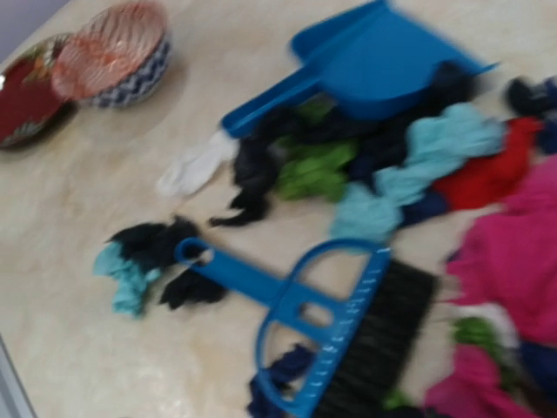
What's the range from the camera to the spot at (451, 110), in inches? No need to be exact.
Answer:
9 in
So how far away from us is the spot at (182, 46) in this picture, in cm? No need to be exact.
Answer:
41 cm
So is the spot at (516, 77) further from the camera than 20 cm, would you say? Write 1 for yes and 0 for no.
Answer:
1
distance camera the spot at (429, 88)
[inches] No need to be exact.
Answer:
10 in
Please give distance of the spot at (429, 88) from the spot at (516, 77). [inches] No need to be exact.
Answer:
3 in
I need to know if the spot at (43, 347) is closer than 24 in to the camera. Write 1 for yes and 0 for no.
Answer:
1
